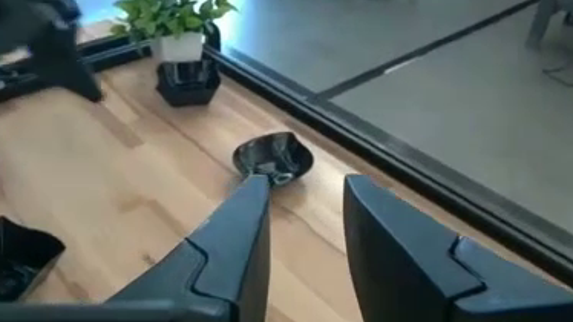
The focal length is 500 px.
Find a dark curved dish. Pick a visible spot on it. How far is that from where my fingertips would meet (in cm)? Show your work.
Where the fingertips would meet: pixel (320, 201), depth: about 10.9 cm
Dark curved dish: pixel (275, 157), depth: about 57.3 cm
Ahead = object depth - fingertip depth = 57.3 - 10.9 = 46.4 cm
Right of the fingertips: about -0.7 cm
Down from the fingertips: about 2.9 cm
Straight-line distance = sqrt(ahead^2 + right^2 + down^2) = sqrt(46.4^2 + (-0.7)^2 + 2.9^2) = 46.5 cm
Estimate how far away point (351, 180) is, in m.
0.10
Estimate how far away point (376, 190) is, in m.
0.10
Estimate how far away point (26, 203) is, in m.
0.52
